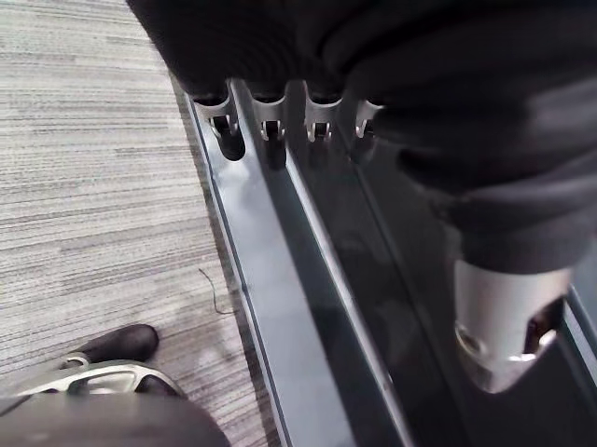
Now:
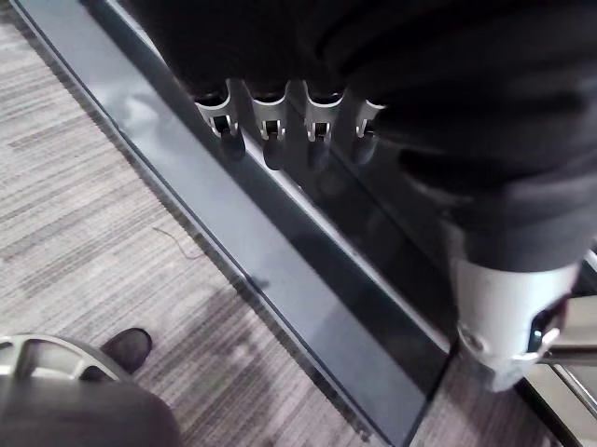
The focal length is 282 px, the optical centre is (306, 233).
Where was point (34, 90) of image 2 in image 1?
[157, 111]
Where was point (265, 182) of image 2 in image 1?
[319, 272]
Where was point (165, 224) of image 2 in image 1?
[210, 269]
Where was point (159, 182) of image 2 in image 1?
[226, 237]
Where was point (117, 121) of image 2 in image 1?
[214, 170]
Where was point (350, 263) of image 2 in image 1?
[374, 391]
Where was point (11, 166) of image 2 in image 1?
[108, 168]
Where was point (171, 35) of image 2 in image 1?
on the gripper
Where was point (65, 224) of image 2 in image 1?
[127, 237]
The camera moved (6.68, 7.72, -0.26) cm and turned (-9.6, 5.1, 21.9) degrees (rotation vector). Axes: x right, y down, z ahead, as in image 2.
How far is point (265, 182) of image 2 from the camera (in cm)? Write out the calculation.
Same point in image 1: (319, 272)
Lens distortion: small
With the camera's turn undone = (319, 272) rotated by (9.6, -5.1, -21.9) degrees = (299, 223)
Disparity in y = 223 - 182 = 41 px
Pixels from centre = 223 - 233 = -10 px
Depth = (focal length * move down - pixels from centre * move ahead) / disparity = (282 * 7.72 - (-10) * (-0.26)) / 41 = (2177.04 - 2.6) / 41 = 2174.44 / 41 = 53.0 cm
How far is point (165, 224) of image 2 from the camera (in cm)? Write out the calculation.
Same point in image 1: (210, 269)
Lens distortion: small
With the camera's turn undone = (210, 269) rotated by (9.6, -5.1, -21.9) degrees = (196, 261)
Disparity in y = 261 - 224 = 37 px
Pixels from centre = 261 - 233 = 28 px
Depth = (focal length * move down - pixels from centre * move ahead) / disparity = (282 * 7.72 - 28 * (-0.26)) / 37 = (2177.04 - (-7.28)) / 37 = 2184.32 / 37 = 59.0 cm
